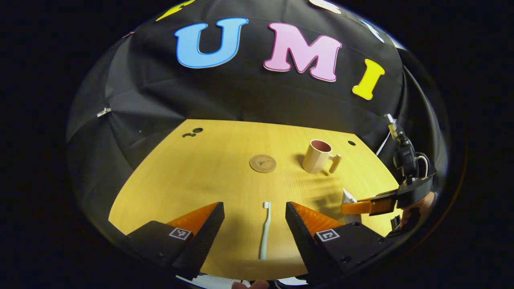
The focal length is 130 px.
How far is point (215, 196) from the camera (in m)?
0.298
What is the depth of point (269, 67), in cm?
45.2
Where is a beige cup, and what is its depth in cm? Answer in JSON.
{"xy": [318, 155], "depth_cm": 35.5}
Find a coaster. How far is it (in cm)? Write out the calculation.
Position in the image: (263, 163)
Edges: (249, 163), (276, 163)
Size in the image = 276 − 249 = 27 px
Real size ≈ 9.0 cm
Distance from the camera = focal length × real size / size in the image = 130 × 9.0 / 27 = 43.3 cm
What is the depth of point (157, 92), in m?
0.458
